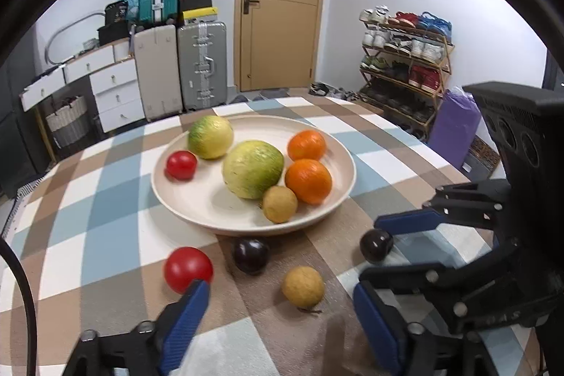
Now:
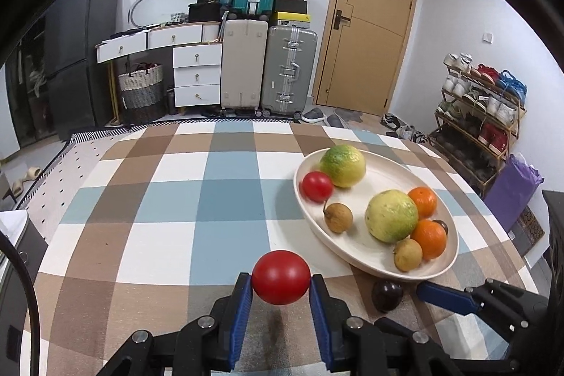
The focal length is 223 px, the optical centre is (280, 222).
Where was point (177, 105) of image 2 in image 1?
[105, 130]
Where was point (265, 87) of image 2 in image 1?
[184, 89]
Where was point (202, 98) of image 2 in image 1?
[127, 117]
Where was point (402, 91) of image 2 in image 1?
[324, 58]
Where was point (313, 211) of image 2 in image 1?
[179, 191]
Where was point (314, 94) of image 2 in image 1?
[237, 82]
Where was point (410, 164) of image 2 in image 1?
[310, 116]
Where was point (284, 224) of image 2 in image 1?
[153, 211]
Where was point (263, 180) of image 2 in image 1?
[143, 176]
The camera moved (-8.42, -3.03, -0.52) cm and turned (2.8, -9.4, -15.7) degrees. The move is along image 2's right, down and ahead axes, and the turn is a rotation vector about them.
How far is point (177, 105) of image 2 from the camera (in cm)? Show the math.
Match in image 1: (105, 130)
Lens distortion: too large to triangulate
Depth ~ 135.4 cm
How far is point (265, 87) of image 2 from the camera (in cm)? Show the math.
Match in image 1: (184, 89)
Lens distortion: too large to triangulate
Depth ~ 139.1 cm
